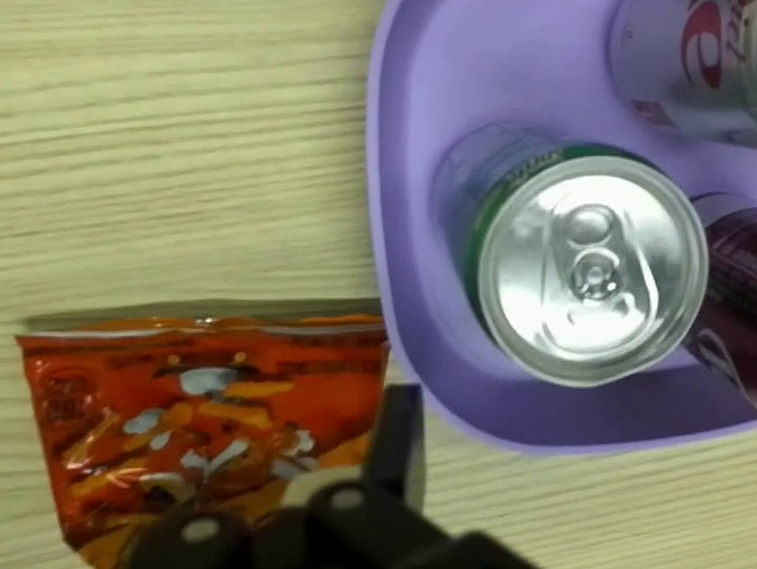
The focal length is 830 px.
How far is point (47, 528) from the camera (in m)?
0.294
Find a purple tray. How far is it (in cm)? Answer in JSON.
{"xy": [497, 13], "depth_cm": 26.6}
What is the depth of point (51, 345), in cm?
26.3
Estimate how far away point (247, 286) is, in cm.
28.2
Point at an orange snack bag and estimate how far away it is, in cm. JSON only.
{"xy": [193, 409], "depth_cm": 25.9}
